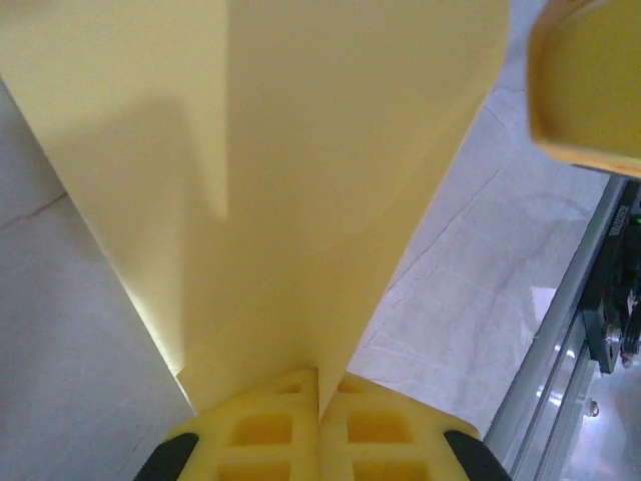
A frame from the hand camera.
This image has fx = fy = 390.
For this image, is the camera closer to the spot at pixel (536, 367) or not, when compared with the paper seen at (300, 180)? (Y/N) N
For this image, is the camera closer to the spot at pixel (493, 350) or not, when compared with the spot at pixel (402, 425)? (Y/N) N
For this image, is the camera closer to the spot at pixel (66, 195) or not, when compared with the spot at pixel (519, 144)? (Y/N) Y
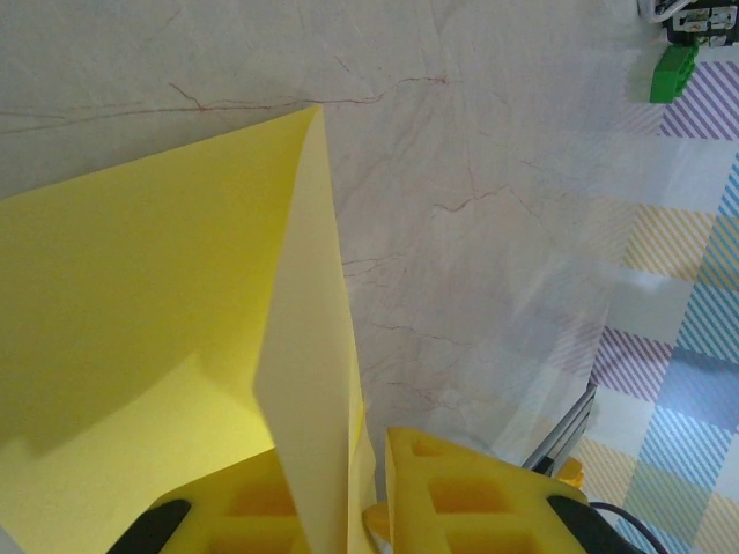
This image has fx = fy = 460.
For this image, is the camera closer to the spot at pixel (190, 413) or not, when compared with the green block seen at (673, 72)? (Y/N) Y
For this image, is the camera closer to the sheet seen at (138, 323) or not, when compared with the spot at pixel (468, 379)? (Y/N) Y
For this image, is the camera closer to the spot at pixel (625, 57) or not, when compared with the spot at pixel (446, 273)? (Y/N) N
